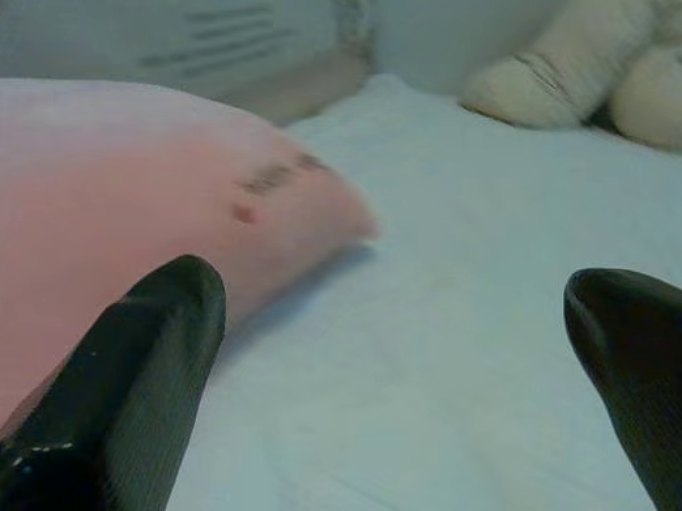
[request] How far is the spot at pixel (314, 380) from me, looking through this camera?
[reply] 32.7 cm.
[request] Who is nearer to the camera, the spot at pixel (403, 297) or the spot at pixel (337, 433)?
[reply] The spot at pixel (337, 433).
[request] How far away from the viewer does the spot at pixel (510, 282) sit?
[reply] 46.4 cm.
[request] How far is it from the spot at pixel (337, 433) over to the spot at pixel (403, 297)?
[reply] 15.2 cm.
